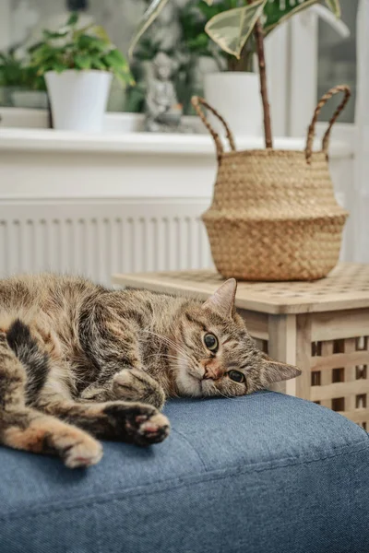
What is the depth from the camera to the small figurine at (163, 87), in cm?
253.7
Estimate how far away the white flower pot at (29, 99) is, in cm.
246.5
